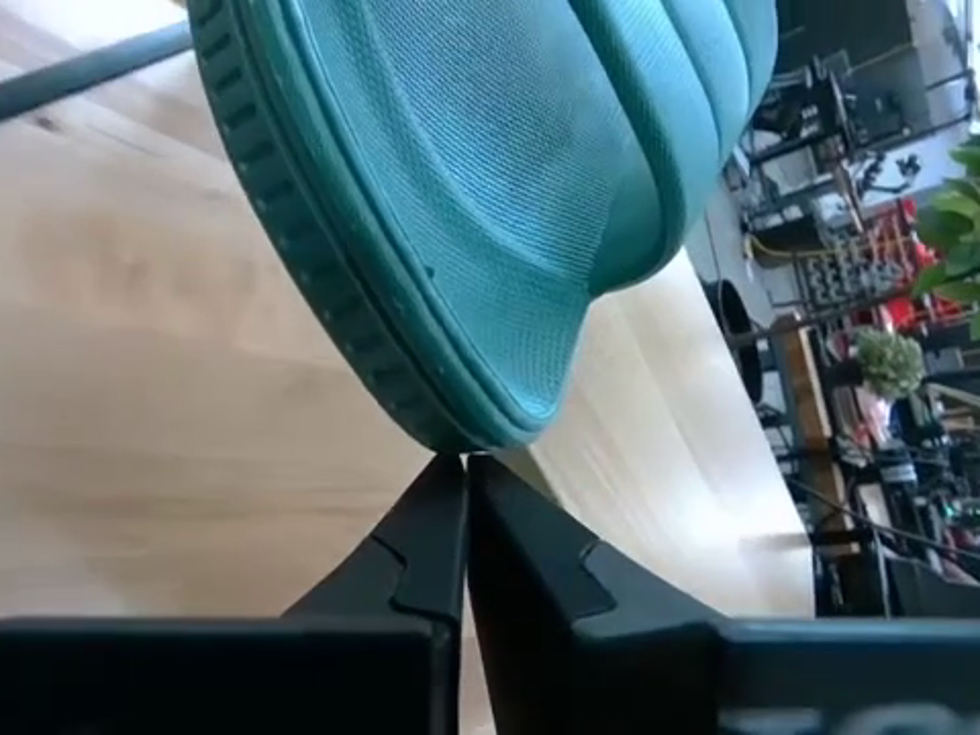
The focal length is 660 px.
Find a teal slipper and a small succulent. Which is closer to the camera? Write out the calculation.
Teal slipper: at (480, 143), depth ≈ 11.0 cm
Small succulent: at (889, 354), depth ≈ 178.9 cm
Comparison: 11.0 < 178.9
Closer to the camera: teal slipper
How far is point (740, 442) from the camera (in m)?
0.309
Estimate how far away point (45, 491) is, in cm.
21.4
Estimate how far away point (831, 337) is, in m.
1.850
